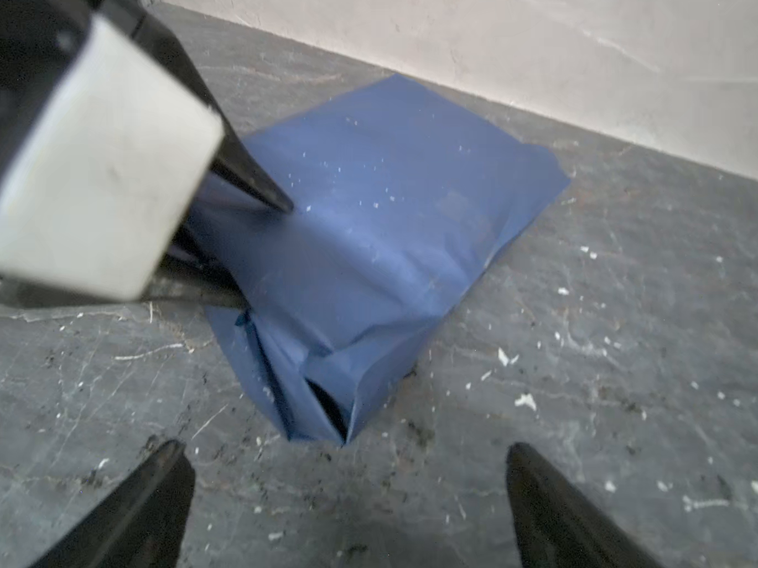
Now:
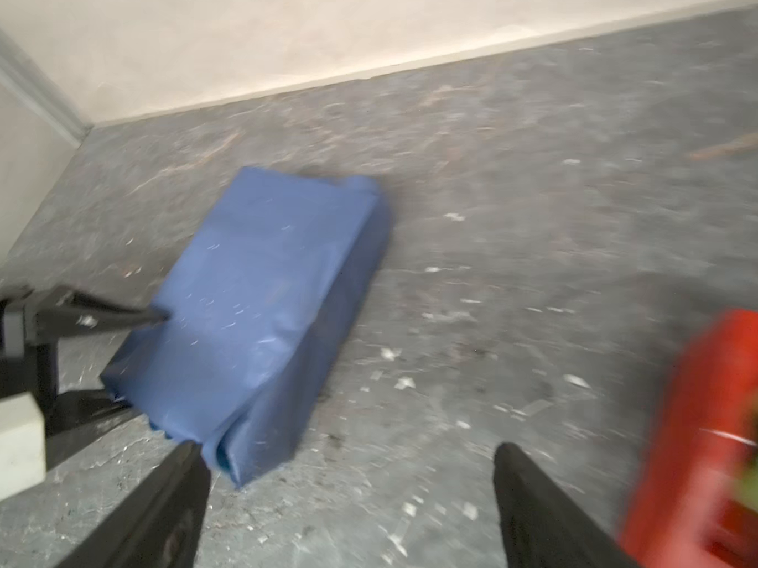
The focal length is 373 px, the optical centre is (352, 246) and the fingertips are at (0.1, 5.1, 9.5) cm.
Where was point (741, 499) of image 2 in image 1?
out of view
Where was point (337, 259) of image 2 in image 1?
[523, 214]
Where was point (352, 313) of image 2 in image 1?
[469, 288]
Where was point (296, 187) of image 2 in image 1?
[459, 117]
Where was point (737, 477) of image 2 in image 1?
out of view
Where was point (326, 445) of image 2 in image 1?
[402, 434]
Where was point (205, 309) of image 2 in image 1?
[329, 175]
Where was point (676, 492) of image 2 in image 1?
out of view
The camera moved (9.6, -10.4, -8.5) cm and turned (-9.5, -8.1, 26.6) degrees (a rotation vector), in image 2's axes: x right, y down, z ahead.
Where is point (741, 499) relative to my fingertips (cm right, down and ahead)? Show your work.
Match in image 1: out of view, so can't triangulate
Depth ≈ 16.2 cm
Right of the camera ≈ 17.0 cm
Down from the camera ≈ 10.3 cm
From the fingertips = (right, down, depth) - fingertips = (17.0, 10.3, 16.2) - (0.1, 5.1, 9.5) = (16.9, 5.2, 6.7) cm
Would the fingertips close on that exact spot? no
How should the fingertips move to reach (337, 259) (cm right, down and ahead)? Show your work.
Match in image 1: (523, 214)
Lens distortion: small
With the camera's turn undone = (523, 214) rotated by (9.5, 8.1, -26.6) degrees = (547, 51)
Disparity in x = 547 - 337 = 210 px
Pixels from centre = 547 - 352 = 195 px
Depth = (focal length * move right - pixels from centre * move ahead) / disparity = (373 * 9.6 - 195 * (-8.5)) / 210 = (3580.8 - (-1657.5)) / 210 = 5238.3 / 210 = 24.9 cm
Right of the camera = (x - centre x) * depth / focal length = (337 - 352) * 24.9 / 373 = -1.0 cm
Down from the camera = (y - centre y) * depth / focal length = (259 - 246) * 24.9 / 373 = 0.9 cm
From the fingertips = (right, down, depth) - fingertips = (-1.0, 0.9, 24.9) - (0.1, 5.1, 9.5) = (-1.1, -4.2, 15.4) cm
Would the fingertips close on that exact spot? no
